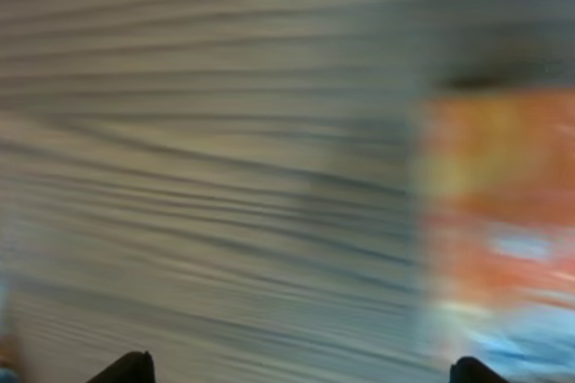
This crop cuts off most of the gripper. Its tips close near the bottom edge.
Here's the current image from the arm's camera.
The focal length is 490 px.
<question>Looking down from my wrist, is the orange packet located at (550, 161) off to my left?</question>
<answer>No</answer>
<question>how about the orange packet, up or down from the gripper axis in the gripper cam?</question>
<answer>up</answer>
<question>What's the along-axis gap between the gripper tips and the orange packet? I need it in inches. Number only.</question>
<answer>1.3</answer>
